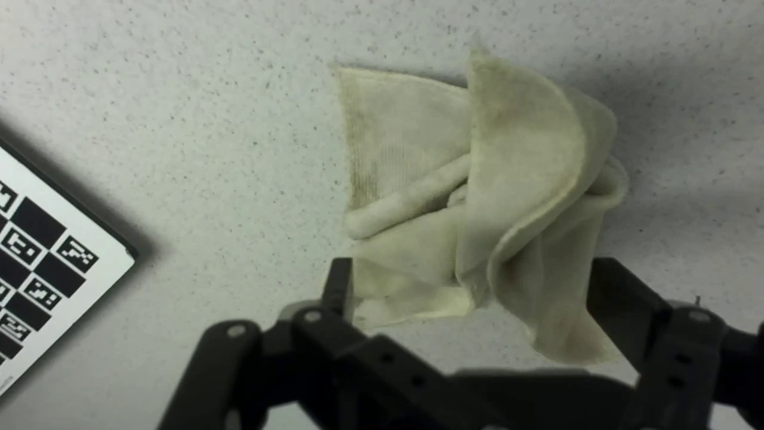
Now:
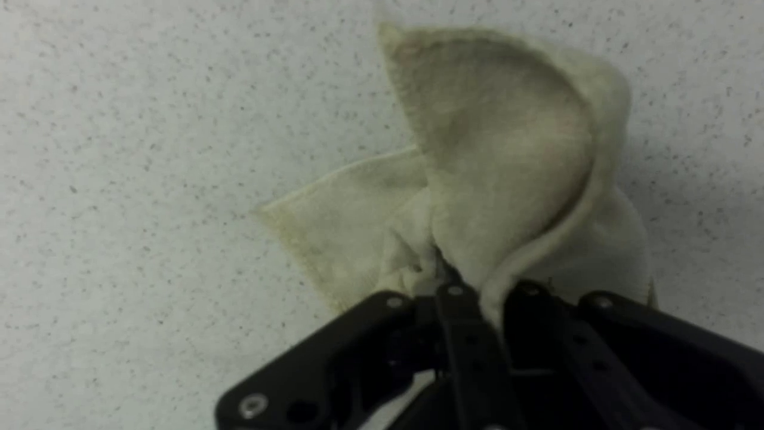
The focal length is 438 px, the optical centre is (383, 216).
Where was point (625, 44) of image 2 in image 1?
out of view
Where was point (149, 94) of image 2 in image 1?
[667, 42]
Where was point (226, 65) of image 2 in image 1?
out of view
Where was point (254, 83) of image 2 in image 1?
out of view
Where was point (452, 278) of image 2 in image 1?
on the gripper
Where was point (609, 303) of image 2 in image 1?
on the gripper
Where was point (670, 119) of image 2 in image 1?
out of view
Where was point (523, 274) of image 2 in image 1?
moved
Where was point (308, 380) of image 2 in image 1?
on the gripper
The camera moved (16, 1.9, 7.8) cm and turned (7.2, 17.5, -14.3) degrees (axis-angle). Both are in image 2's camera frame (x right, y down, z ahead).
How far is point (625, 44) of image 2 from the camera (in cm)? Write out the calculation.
Same point in image 1: out of view, so can't triangulate
Estimated depth ≈ 15.2 cm
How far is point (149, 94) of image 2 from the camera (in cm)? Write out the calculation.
Same point in image 1: (667, 42)
Lens distortion: small
Without the rotation = (667, 42) rotated by (-7.2, -17.5, 14.3) degrees = (521, 169)
Parallax in x = 521 − 149 = 372 px
Pixels from centre = 521 − 383 = 138 px
Depth = (focal length × move right − pixels from centre × move ahead) ÷ parallax = (438 × 16 − 138 × 7.8) ÷ 372 = (7008 − 1076.4) ÷ 372 = 5931.6 ÷ 372 = 15.9 cm
